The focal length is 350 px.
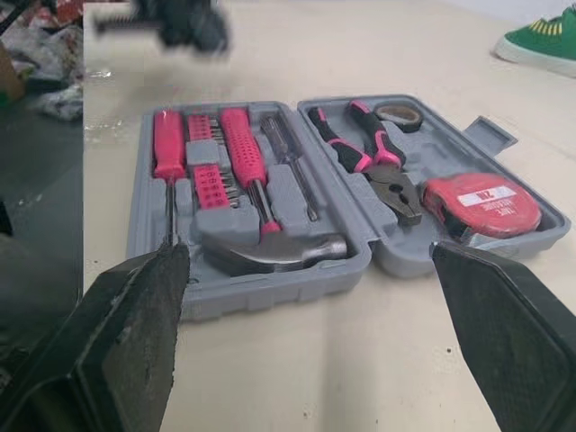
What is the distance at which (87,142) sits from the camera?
281 millimetres

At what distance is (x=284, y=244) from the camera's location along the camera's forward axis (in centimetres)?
18.3

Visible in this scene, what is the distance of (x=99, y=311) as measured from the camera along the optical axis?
0.197ft

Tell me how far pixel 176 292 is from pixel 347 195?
146 millimetres

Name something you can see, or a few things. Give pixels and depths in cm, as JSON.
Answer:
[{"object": "case", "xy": [271, 287], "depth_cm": 16.0}]

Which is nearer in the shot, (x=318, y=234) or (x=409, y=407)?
(x=409, y=407)

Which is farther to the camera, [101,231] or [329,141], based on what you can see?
[329,141]

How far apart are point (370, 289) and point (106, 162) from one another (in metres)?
0.21

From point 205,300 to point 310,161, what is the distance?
0.409 feet

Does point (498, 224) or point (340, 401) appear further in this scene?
point (498, 224)

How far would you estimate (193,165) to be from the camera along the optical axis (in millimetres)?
235

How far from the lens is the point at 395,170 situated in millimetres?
239

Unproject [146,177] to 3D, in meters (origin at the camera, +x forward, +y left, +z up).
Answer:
(0.223, 0.090, 0.026)

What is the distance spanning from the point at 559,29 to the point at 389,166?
1.519ft

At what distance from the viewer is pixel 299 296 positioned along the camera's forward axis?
0.17m

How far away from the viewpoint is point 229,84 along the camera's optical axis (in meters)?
0.38

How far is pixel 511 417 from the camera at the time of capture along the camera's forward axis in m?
0.07

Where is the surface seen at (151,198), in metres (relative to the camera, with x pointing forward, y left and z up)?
(0.212, 0.082, 0.012)
